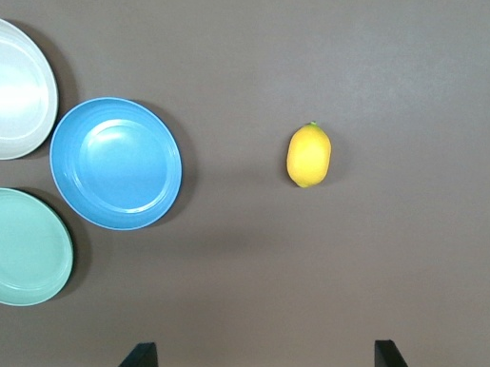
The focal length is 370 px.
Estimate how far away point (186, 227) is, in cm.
60.1
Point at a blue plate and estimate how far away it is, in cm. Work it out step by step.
Position in the image: (114, 153)
Edge pixels: (116, 98), (116, 229)
Apparent size = 229 - 98 = 131 px
Real size ≈ 20.2 cm
Depth = focal length * real size / apparent size = 370 * 20.2 / 131 = 57.1 cm
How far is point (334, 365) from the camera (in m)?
0.653
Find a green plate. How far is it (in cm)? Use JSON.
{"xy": [28, 241], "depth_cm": 60.5}
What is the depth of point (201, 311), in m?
0.637
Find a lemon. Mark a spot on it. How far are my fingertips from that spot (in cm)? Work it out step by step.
Where the fingertips would meet: pixel (267, 346), depth ≈ 16.4 cm
Lemon: pixel (309, 153), depth ≈ 50.3 cm
Ahead = object depth - fingertip depth = 50.3 - 16.4 = 33.9 cm
Right of the fingertips ≈ 3.5 cm
Down from the fingertips ≈ -14.0 cm
Total distance = sqrt(ahead^2 + right^2 + down^2) = sqrt(33.9^2 + 3.5^2 + (-14.0)^2) = 36.8 cm
